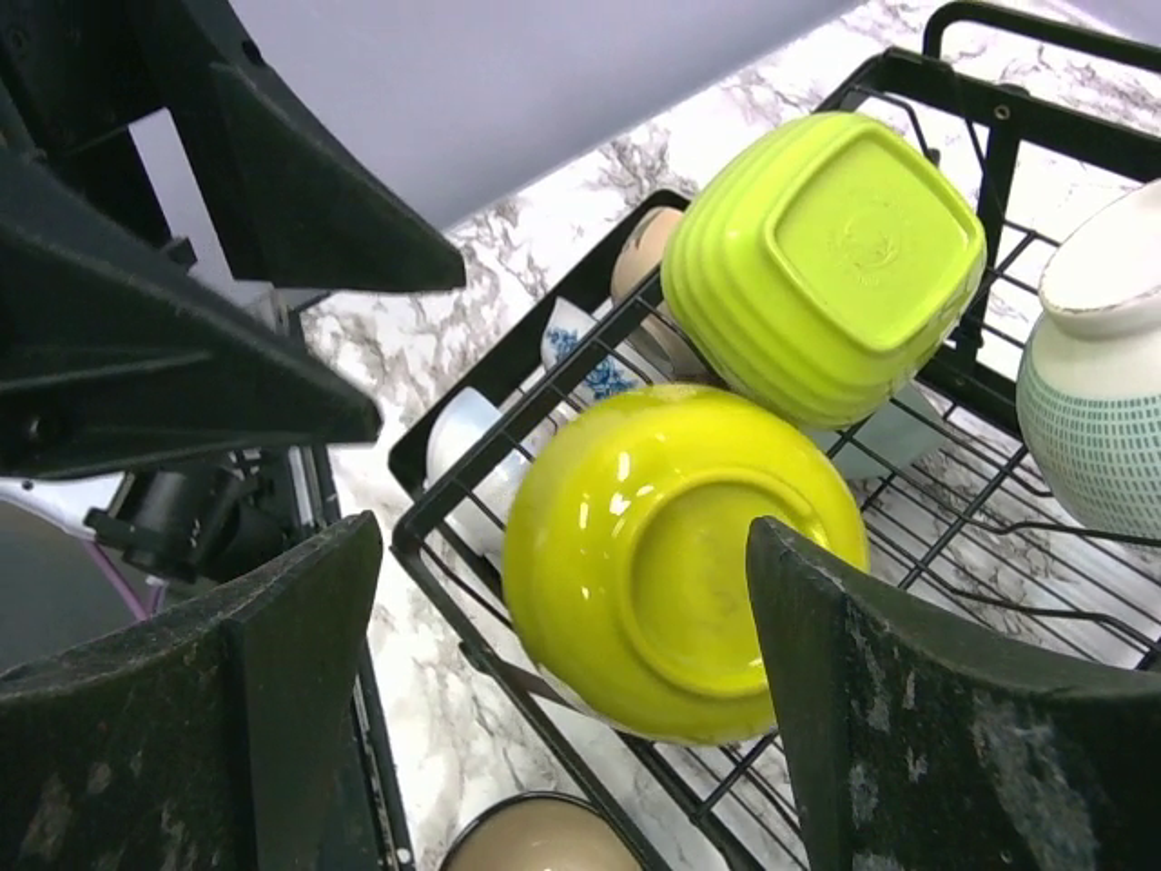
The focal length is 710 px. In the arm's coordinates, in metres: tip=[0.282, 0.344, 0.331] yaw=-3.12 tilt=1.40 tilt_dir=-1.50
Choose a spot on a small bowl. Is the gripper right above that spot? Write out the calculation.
Small bowl: at (537, 830)
Going straight down, the gripper lands at: (608, 591)
Error right in the picture: about -0.102 m
Error up in the picture: about -0.050 m
Picture right, in the arm's axes = (cos(yaw), sin(yaw)) = (cos(-3.12), sin(-3.12)) = (-1.000, -0.022)
Picture up, in the arm's axes = (-sin(yaw), cos(yaw)) = (0.022, -1.000)
Move = error right * picture right + error up * picture up = -0.102 * (-1.000, -0.022) + (-0.050) * (0.022, -1.000) = (0.101, 0.052) m
Target = tip + move = (0.282, 0.344) + (0.101, 0.052) = (0.383, 0.396) m
Distance to move = sqrt(0.101^2 + 0.052^2) = 0.114 m
Lined up (within 0.02 m)? 0.114 >= 0.02, so no
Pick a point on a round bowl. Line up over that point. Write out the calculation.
Round bowl: at (639, 503)
Going straight down, the gripper lands at: (608, 591)
Error right in the picture: about 0.009 m
Error up in the picture: about 0.022 m
Picture right, in the arm's axes = (cos(yaw), sin(yaw)) = (cos(-3.12), sin(-3.12)) = (-1.000, -0.022)
Picture up, in the arm's axes = (-sin(yaw), cos(yaw)) = (0.022, -1.000)
Move = error right * picture right + error up * picture up = 0.009 * (-1.000, -0.022) + 0.022 * (0.022, -1.000) = (-0.009, -0.022) m
Target = tip + move = (0.282, 0.344) + (-0.009, -0.022) = (0.273, 0.322) m
Distance to move = sqrt((-0.009)^2 + (-0.022)^2) = 0.024 m
Already lined up (within 0.02 m)? 0.024 >= 0.02, so no
